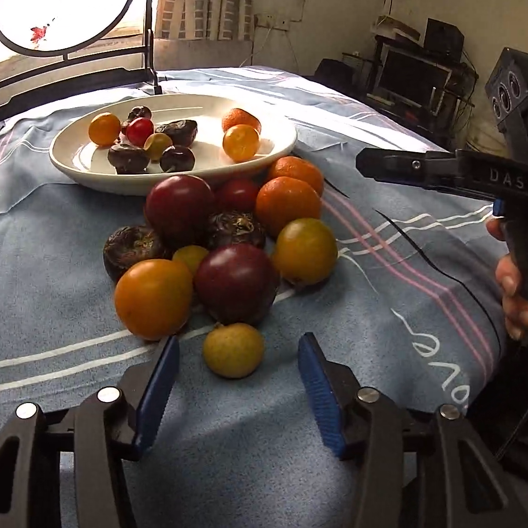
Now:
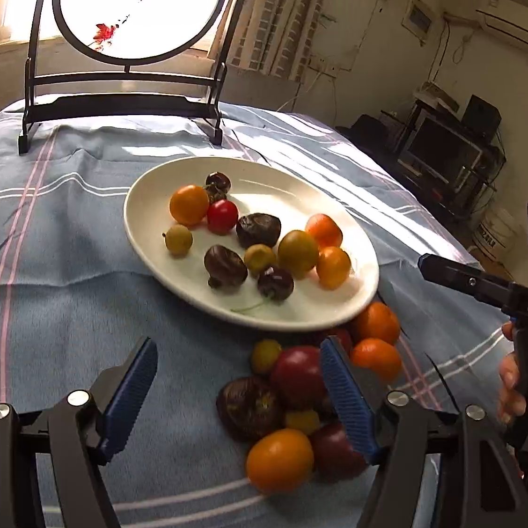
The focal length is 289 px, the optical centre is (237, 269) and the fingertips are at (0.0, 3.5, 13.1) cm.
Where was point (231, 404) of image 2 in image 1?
[107, 246]
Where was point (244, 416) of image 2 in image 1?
[118, 255]
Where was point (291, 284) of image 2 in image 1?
[192, 157]
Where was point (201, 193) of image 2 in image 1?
[113, 117]
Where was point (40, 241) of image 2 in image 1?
out of view
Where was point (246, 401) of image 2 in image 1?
[121, 241]
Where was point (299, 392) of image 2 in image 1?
[172, 219]
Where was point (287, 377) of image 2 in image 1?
[153, 203]
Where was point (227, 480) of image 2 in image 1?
[110, 331]
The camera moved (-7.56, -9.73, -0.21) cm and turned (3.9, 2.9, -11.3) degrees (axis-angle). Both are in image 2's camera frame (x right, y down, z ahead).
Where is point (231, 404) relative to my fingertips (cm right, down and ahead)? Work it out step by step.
In image 1: (107, 246)
Lens distortion: too large to triangulate
Estimated depth ≈ 15.4 cm
Right of the camera ≈ -0.4 cm
Down from the camera ≈ 7.8 cm
From the fingertips = (right, down, depth) - fingertips = (-0.4, 7.8, 15.4) - (0.0, 3.5, 13.1) = (-0.4, 4.3, 2.3) cm
Would closing now pinch that exact spot? no
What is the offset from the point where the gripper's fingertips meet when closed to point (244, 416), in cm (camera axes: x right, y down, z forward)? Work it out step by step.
In image 1: (118, 255)
Lens distortion: too large to triangulate
Estimated depth ≈ 15.0 cm
Right of the camera ≈ 0.4 cm
Down from the camera ≈ 8.5 cm
From the fingertips = (right, down, depth) - fingertips = (0.4, 8.5, 15.0) - (0.0, 3.5, 13.1) = (0.4, 5.0, 1.9) cm
Would closing now pinch that exact spot? no
